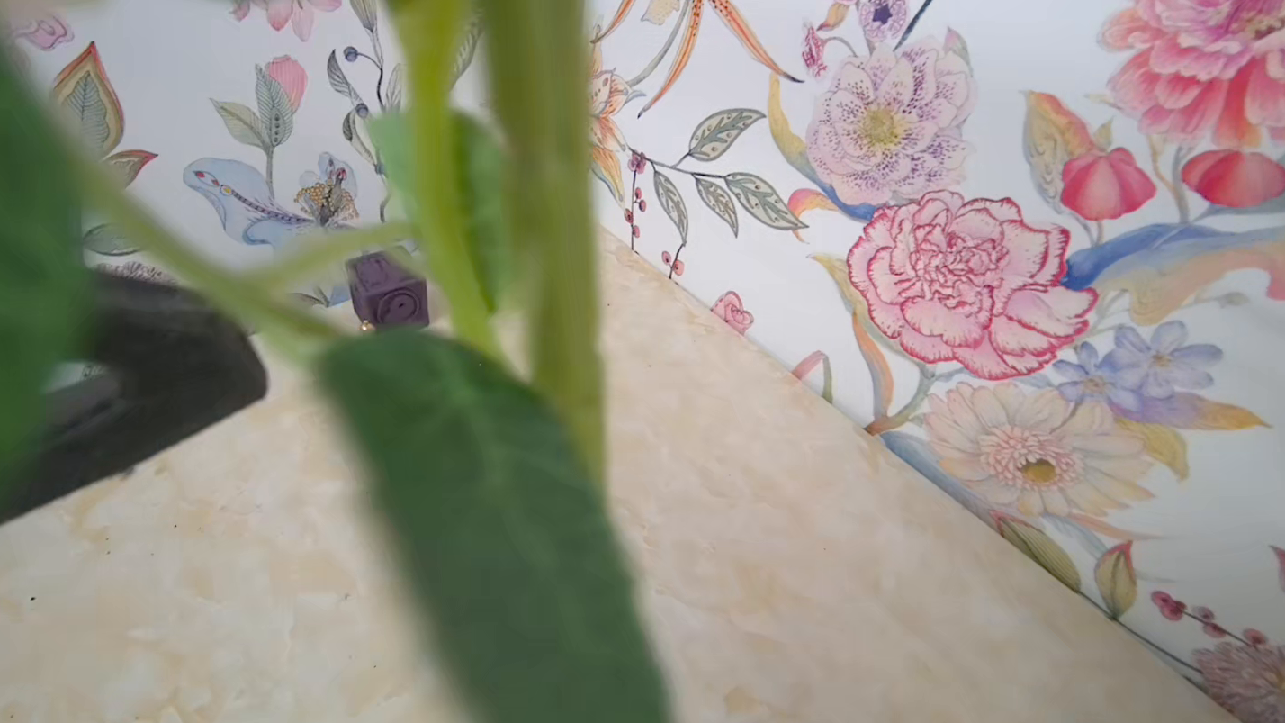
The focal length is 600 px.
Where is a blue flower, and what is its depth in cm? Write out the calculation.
Location: (1163, 366)
Edge pixels: (1163, 323), (1170, 397)
Span in pixels = sqrt((1170 - 1163)^2 + (397 - 323)^2) = 74 px
Real span ≈ 4.3 cm
Depth = focal length * real span / span in pixels = 600 * 4.3 / 74 = 34.9 cm
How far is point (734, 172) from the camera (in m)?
0.56
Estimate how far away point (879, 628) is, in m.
0.41
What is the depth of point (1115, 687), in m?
0.40
